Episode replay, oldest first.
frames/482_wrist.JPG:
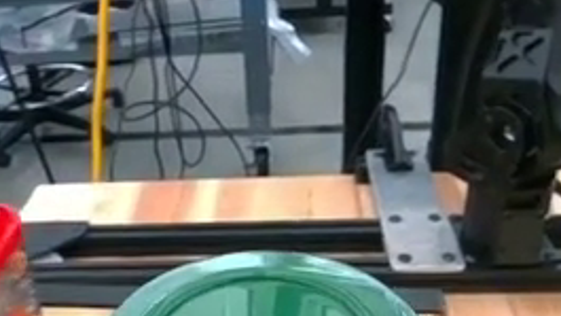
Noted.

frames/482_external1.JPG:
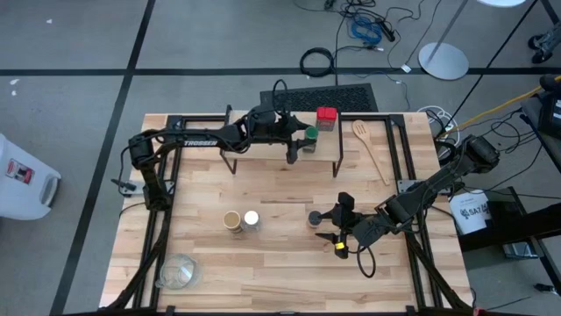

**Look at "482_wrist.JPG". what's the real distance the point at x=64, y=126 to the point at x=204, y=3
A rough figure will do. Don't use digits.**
Eighty-six centimetres

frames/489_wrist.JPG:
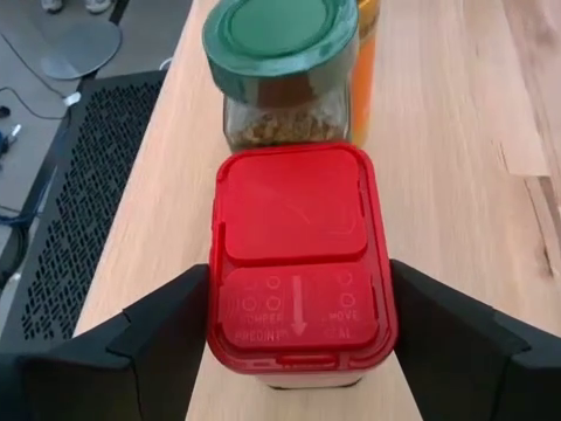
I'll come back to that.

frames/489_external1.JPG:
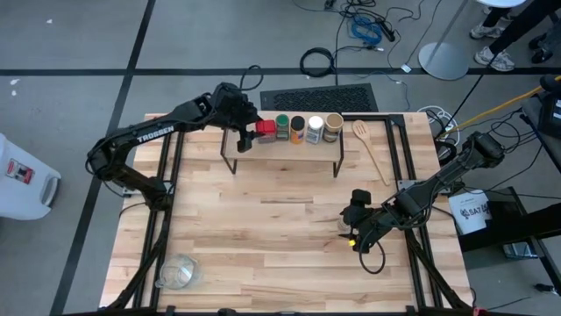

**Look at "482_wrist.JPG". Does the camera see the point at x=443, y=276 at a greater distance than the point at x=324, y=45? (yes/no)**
No

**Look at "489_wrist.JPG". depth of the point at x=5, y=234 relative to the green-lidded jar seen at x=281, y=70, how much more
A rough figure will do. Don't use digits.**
One hundred twenty-five centimetres

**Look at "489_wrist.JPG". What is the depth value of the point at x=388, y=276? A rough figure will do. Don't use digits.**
Ten centimetres

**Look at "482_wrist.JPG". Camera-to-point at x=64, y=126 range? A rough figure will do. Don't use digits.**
Two hundred sixty-three centimetres

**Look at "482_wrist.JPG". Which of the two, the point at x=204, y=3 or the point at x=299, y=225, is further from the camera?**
The point at x=204, y=3

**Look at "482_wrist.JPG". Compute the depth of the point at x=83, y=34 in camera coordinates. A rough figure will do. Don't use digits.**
Two hundred seventeen centimetres

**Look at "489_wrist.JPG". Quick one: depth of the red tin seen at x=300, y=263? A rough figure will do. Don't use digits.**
Ten centimetres

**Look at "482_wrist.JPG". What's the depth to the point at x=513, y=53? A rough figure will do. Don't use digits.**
Forty-four centimetres

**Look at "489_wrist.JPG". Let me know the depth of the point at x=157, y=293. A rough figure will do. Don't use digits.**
Eight centimetres

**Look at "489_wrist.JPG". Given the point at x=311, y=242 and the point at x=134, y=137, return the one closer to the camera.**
The point at x=311, y=242

